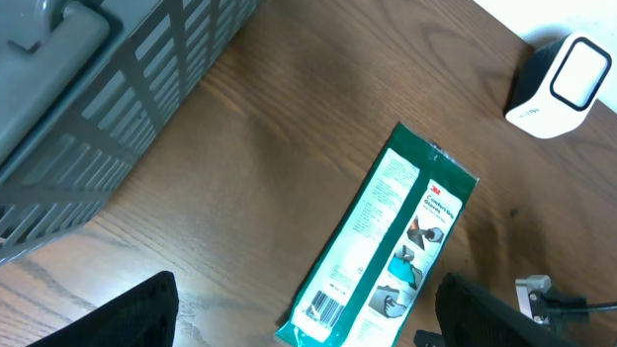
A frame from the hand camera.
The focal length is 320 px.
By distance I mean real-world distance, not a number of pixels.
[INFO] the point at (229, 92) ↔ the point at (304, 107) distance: 9.0 centimetres
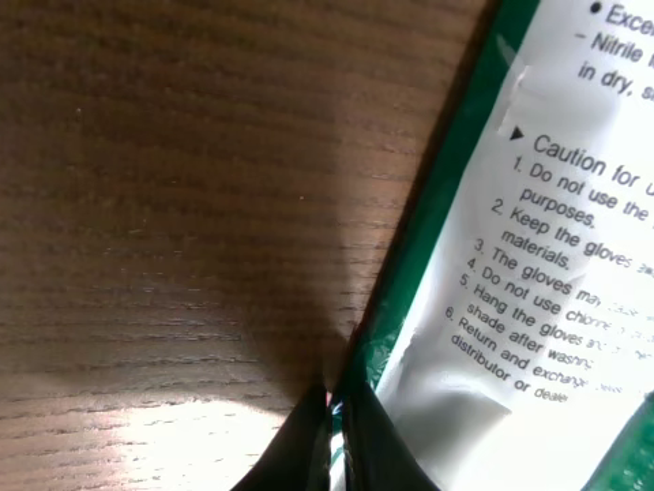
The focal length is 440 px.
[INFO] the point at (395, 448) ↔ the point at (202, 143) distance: 5.2 centimetres
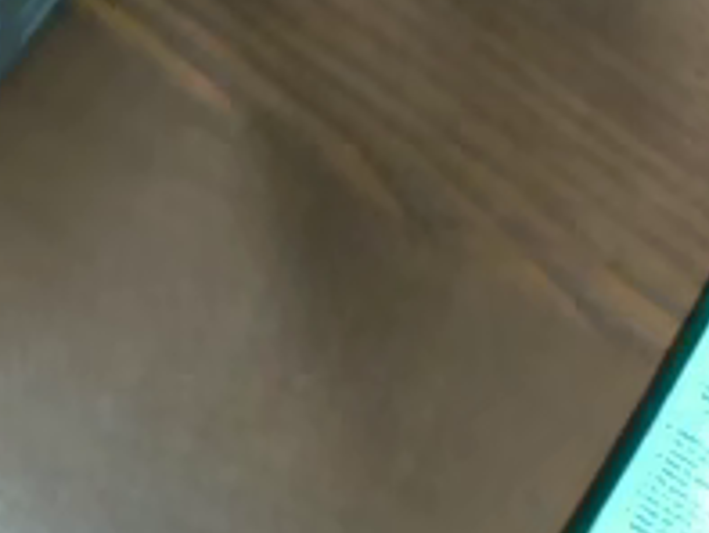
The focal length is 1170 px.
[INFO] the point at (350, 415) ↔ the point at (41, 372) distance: 9.5 centimetres
